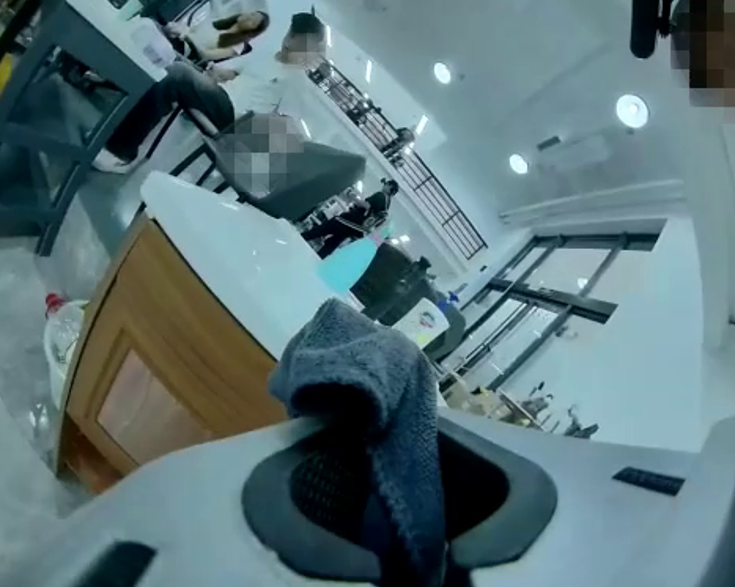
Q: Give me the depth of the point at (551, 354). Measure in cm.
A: 262.6
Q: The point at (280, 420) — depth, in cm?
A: 20.2
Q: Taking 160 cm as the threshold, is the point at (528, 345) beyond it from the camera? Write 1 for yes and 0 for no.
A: 1
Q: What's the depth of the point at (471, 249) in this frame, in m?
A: 6.071
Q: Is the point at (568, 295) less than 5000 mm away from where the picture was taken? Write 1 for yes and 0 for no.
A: 1
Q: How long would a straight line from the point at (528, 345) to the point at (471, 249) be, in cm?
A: 357.2
